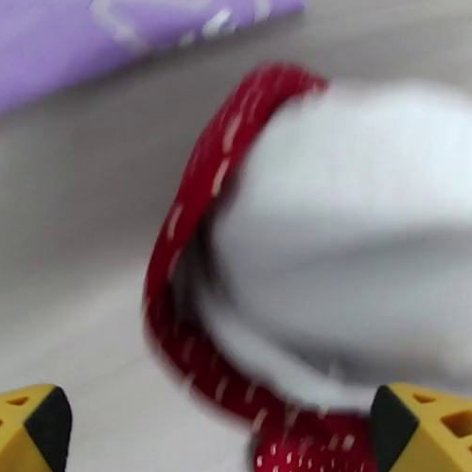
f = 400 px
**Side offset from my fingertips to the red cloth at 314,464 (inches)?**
Right: 2.6 in

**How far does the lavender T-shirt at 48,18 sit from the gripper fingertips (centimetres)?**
Approx. 23.3 cm

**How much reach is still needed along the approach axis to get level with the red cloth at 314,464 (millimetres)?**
Approx. 56 mm

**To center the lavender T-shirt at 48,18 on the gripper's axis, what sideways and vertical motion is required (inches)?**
Left: 3.9 in / up: 4.1 in

